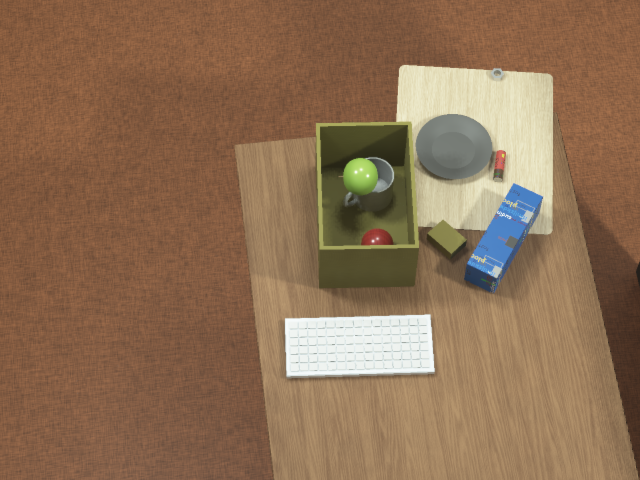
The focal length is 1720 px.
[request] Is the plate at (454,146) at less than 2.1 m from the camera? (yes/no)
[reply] no
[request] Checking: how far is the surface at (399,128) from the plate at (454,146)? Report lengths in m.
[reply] 0.21 m
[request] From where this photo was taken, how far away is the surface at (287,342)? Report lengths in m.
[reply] 3.52 m
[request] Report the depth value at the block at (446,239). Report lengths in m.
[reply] 3.62 m
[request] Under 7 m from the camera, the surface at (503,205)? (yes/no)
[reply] yes
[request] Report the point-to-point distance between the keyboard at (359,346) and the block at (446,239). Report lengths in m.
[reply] 0.31 m
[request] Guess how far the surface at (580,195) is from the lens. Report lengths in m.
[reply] 4.70 m
